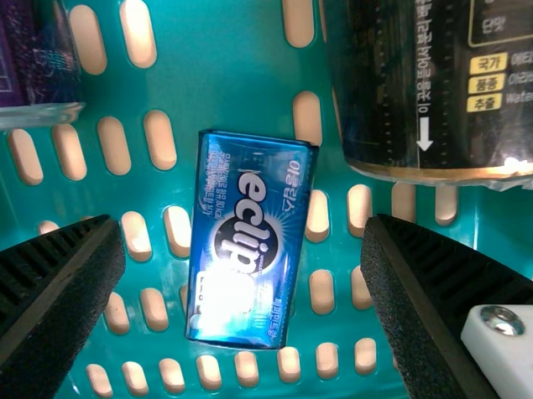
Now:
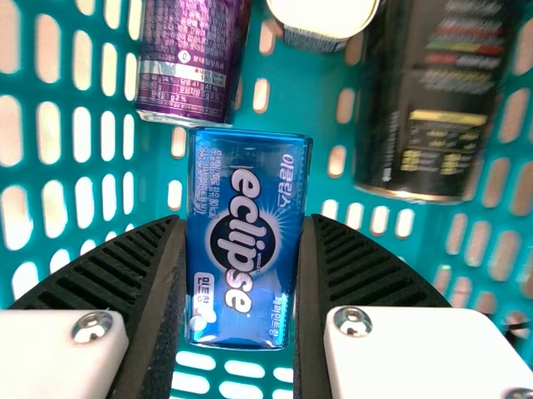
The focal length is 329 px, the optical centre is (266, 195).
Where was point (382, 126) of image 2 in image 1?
[388, 13]
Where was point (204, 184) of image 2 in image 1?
moved
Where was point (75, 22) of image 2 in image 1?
out of view
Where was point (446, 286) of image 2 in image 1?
out of view
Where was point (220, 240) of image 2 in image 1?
moved
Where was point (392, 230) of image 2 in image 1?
[431, 217]
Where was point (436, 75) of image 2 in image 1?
out of view
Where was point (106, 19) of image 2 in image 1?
out of view
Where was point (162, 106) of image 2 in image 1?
out of view
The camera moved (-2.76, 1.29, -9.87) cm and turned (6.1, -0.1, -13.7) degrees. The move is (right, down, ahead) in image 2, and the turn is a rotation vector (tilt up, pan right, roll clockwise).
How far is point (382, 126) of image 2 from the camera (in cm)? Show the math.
Match in image 1: (388, 13)
Lens distortion: small
Without the rotation = (388, 13) rotated by (-6.1, 0.1, 13.7) degrees = (417, 88)
Disparity in y = 88 - 126 = -38 px
Pixels from centre = 88 - 195 = -107 px
Depth = (focal length × move down - pixels from centre × move ahead) / disparity = (329 × 1.29 - (-107) × (-9.87)) / (-38) = (424.41 - 1056.09) / (-38) = -631.68 / (-38) = 16.6 cm
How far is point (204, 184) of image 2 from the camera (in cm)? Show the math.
Match in image 1: it moved, so can't triangulate
Depth by eye ≈ 10.6 cm
